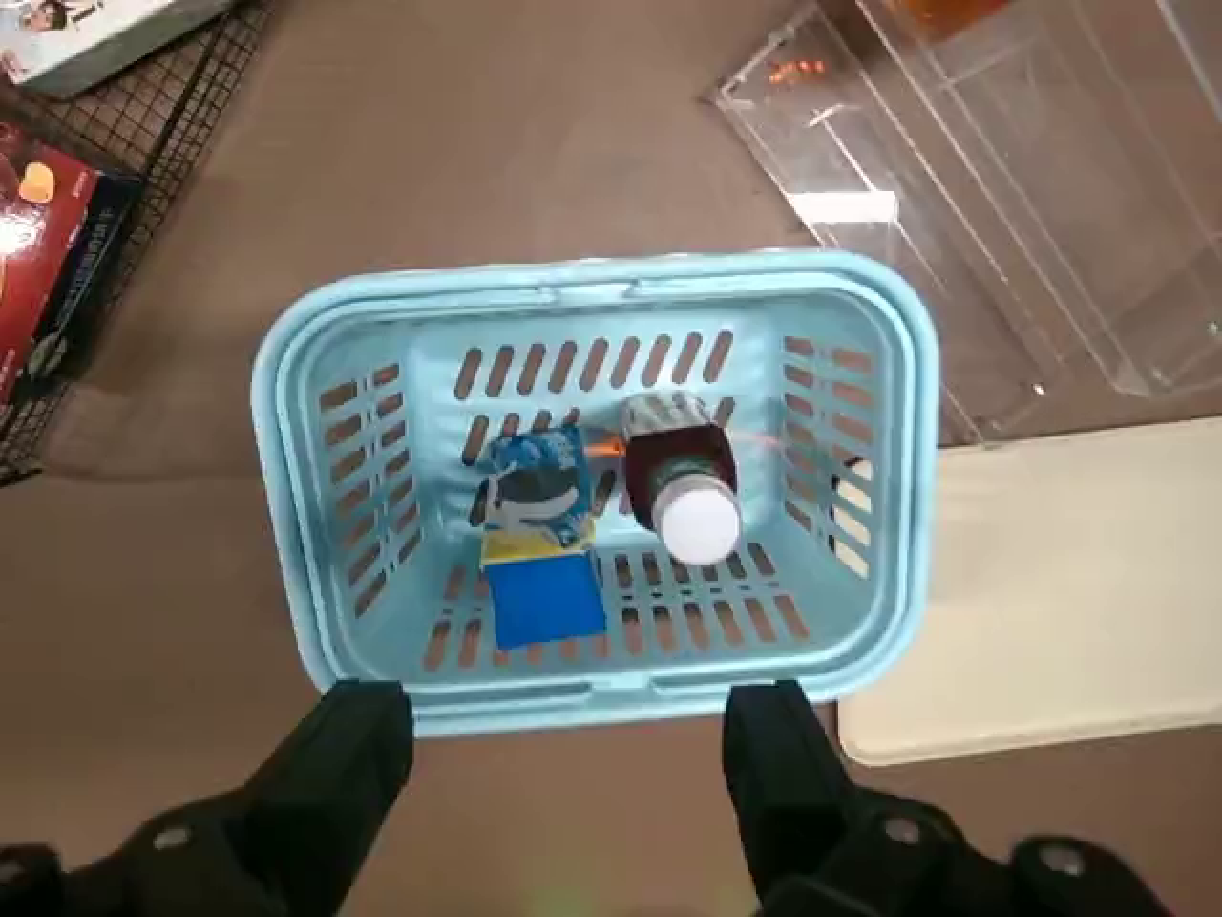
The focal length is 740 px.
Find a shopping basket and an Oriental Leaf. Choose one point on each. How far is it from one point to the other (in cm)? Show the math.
Shopping basket: at (316, 316), depth ≈ 32.7 cm
Oriental Leaf: at (686, 484), depth ≈ 34.0 cm
Gap across the image ≈ 18.2 cm
Depth gap = 34.0 - 32.7 = 1.3 cm
Distance = √(gap across the image² + depth gap²) = √(18.2² + 1.3²) = 18.2 cm
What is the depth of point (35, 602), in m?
0.541
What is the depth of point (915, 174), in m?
0.495
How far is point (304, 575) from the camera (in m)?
0.358
